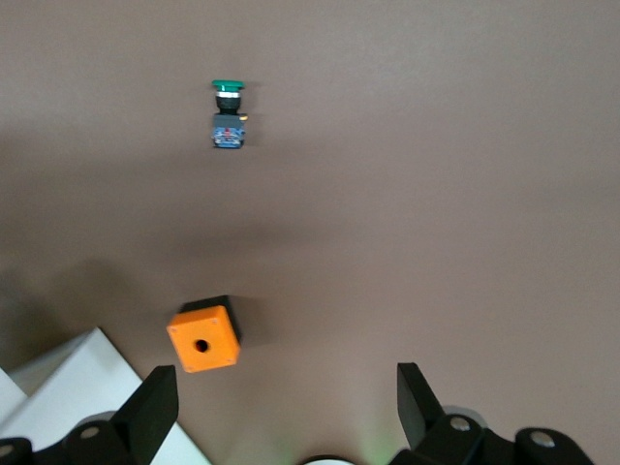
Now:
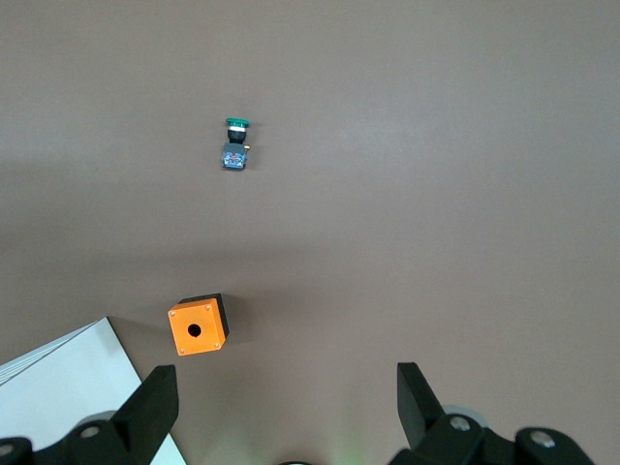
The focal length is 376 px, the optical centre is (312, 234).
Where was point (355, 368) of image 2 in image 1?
[388, 366]
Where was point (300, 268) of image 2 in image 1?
[321, 263]
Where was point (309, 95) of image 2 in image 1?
[322, 38]
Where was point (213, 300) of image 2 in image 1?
[220, 309]
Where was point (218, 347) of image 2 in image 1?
[232, 361]
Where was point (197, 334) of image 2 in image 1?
[205, 350]
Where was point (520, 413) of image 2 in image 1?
[573, 402]
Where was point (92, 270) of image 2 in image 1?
[73, 277]
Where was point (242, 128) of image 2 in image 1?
[235, 93]
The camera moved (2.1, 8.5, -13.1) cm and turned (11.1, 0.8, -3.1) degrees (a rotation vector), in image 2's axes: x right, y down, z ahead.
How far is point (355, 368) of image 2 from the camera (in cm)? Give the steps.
Same point in image 1: (388, 366)
Lens distortion: small
With the camera's turn undone = (388, 366) rotated by (-11.1, -0.8, 3.1) degrees = (380, 459)
Shift in y = 459 - 368 = 91 px
Pixels from centre = 459 - 234 = 225 px
Depth = (focal length · move down - pixels from centre · move ahead) / shift = (376 · 8.5 - 225 · (-13.1)) / 91 = (3196 - (-2947.5)) / 91 = 6143.5 / 91 = 67.5 cm
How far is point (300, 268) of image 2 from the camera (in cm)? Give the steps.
Same point in image 1: (321, 263)
Lens distortion: small
With the camera's turn undone = (321, 263) rotated by (-11.1, -0.8, 3.1) degrees = (312, 339)
Shift in y = 339 - 268 = 71 px
Pixels from centre = 339 - 234 = 105 px
Depth = (focal length · move down - pixels from centre · move ahead) / shift = (376 · 8.5 - 105 · (-13.1)) / 71 = (3196 - (-1375.5)) / 71 = 4571.5 / 71 = 64.4 cm
